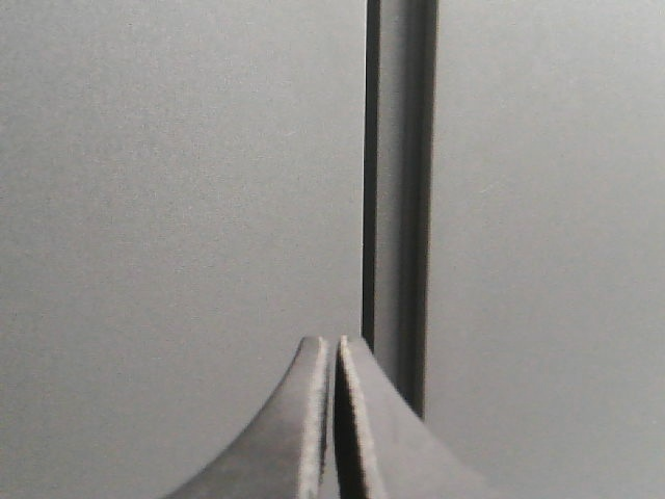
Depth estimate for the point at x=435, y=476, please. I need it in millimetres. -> 66 millimetres
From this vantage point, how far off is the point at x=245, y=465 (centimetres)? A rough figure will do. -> 7 centimetres
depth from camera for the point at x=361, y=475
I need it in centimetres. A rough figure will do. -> 7 centimetres
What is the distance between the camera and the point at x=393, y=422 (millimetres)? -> 79 millimetres
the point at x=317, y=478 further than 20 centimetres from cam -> no
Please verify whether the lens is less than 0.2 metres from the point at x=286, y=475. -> yes
